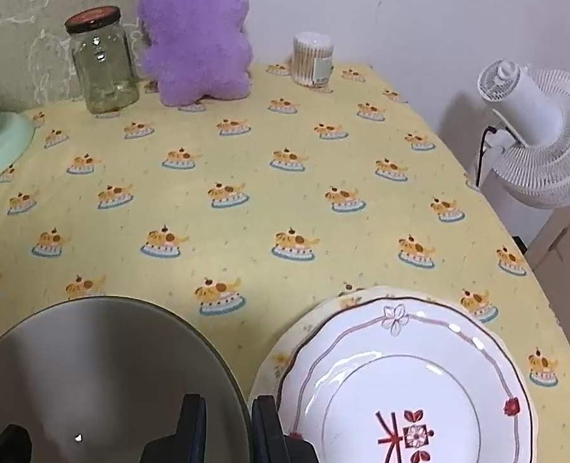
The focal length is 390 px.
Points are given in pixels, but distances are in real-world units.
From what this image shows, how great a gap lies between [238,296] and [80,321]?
0.18m

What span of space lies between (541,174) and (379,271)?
47.4 cm

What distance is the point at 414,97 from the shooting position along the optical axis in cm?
72.2

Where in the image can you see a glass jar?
(104, 62)

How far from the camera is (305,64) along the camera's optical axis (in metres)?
0.52

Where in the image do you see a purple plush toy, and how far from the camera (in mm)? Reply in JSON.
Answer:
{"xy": [197, 30], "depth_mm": 428}

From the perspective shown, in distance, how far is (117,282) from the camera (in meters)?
0.31

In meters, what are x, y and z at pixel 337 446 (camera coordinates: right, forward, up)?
(0.036, 0.213, -0.128)

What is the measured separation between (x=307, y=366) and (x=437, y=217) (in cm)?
24.1

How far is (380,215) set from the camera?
0.38m

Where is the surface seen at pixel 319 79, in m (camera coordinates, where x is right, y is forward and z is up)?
(0.054, 0.537, 0.220)

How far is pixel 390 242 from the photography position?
1.178 feet

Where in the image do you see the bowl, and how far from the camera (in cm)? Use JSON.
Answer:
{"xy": [95, 382], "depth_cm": 13.5}

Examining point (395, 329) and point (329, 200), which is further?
point (329, 200)

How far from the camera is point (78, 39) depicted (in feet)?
1.29

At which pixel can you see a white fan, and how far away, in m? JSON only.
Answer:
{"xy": [541, 132], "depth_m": 0.575}

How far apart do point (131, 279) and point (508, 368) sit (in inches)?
11.87

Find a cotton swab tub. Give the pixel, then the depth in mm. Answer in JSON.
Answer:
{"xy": [313, 58], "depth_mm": 510}

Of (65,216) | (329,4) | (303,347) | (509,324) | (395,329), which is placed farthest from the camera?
(329,4)

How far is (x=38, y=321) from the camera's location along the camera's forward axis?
12.7 centimetres

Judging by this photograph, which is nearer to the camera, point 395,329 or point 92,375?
point 92,375

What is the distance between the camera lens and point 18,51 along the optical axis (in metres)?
0.43
